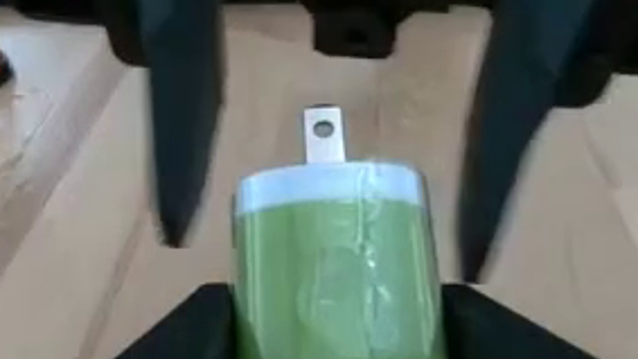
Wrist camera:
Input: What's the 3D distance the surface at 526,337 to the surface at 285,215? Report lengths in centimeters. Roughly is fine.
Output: 4
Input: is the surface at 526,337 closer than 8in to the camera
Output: Yes
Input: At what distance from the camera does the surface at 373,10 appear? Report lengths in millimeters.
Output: 175
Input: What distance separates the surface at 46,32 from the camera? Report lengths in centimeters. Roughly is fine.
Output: 48
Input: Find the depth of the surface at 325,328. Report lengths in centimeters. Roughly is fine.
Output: 9
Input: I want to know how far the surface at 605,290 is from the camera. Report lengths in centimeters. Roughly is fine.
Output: 26
